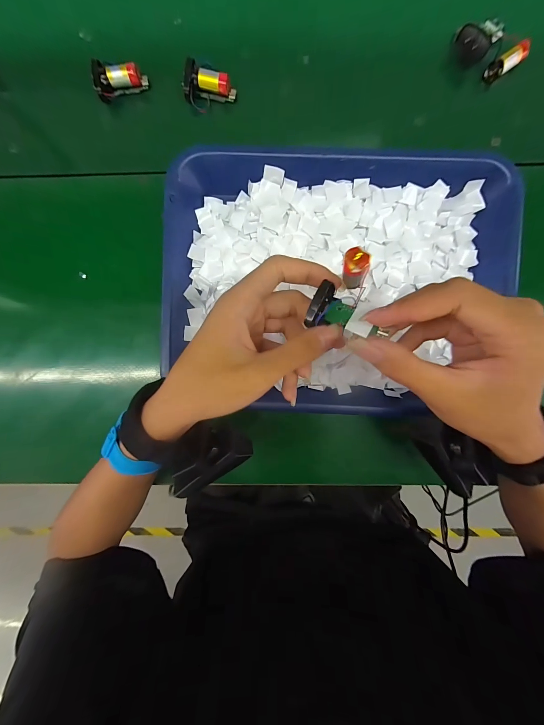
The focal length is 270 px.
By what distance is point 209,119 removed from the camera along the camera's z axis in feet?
0.97

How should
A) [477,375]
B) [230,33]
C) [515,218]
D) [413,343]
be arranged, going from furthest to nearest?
1. [230,33]
2. [515,218]
3. [413,343]
4. [477,375]

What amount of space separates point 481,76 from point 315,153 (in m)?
0.21

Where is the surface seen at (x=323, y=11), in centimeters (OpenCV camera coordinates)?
(5.3, -35.8, 27.4)

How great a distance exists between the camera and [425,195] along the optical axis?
0.888 feet

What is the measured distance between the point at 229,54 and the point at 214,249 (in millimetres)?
207

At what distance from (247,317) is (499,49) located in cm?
38.7

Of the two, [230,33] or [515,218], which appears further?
[230,33]

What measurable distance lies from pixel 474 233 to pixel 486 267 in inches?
1.51

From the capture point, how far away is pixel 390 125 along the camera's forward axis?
29.9 centimetres

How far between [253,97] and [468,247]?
0.28 metres

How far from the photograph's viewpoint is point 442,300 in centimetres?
13.9

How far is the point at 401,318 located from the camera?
5.89 inches

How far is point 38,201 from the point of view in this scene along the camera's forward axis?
1.364 feet

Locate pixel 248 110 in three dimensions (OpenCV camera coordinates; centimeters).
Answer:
(-2.6, -27.7, 29.5)

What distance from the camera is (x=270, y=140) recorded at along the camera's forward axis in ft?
1.02

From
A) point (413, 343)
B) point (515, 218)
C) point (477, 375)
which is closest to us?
point (477, 375)

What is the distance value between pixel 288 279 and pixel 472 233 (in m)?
0.23

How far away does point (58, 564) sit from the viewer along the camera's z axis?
249mm

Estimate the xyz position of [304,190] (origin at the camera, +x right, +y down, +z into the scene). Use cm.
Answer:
(3.3, -17.4, 27.1)

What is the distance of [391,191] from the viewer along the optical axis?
270 millimetres

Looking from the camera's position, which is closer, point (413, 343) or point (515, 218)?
point (413, 343)

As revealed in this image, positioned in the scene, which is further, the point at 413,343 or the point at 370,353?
the point at 413,343
